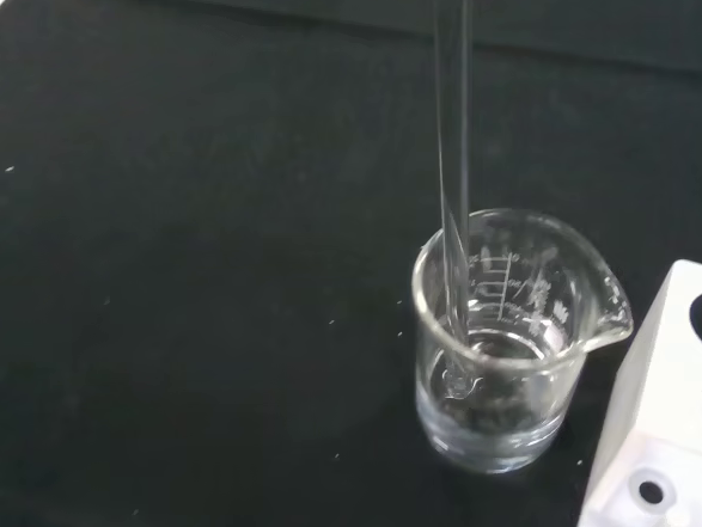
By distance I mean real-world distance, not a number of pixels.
- dist the spot at x=568, y=182 to the spot at x=666, y=491: 195 mm.
- depth at the spot at x=156, y=354: 356 mm.
- the spot at x=78, y=177 distance to camera: 428 mm.
